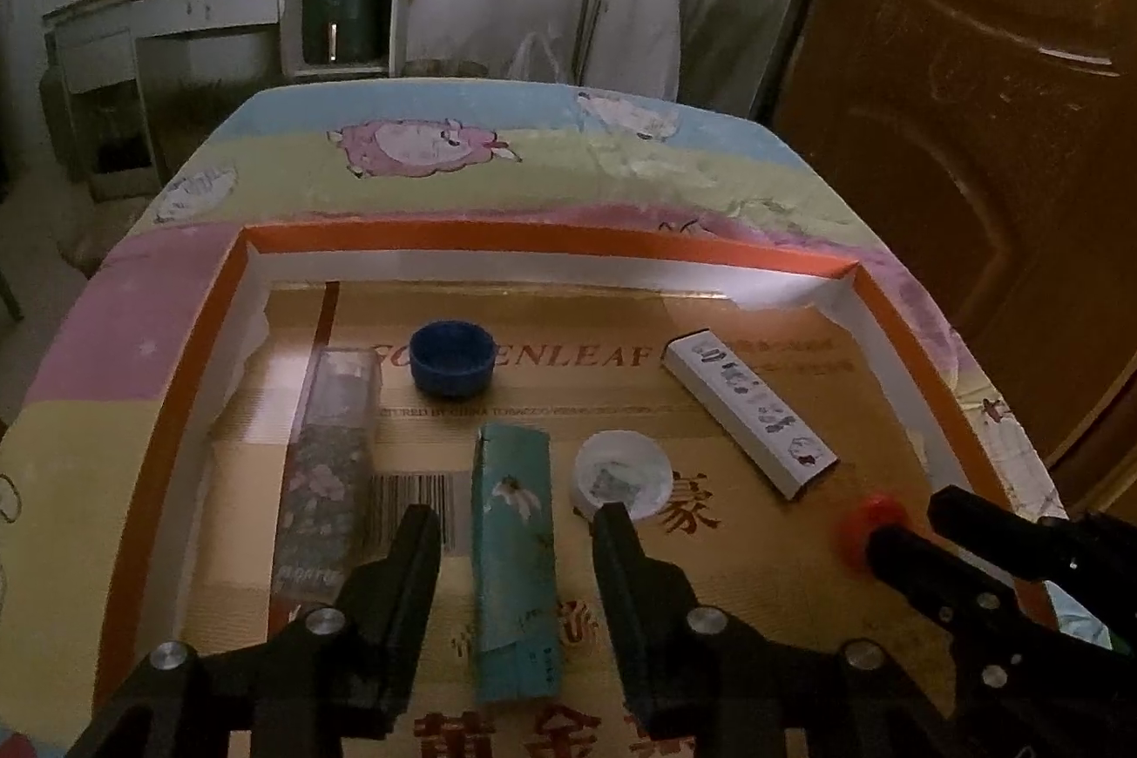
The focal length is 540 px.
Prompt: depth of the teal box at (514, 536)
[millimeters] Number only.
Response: 139

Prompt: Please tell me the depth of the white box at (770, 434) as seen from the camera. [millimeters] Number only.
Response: 171

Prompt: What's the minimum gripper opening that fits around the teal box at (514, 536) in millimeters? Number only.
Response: 21

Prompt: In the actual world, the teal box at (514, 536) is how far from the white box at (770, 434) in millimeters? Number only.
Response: 96

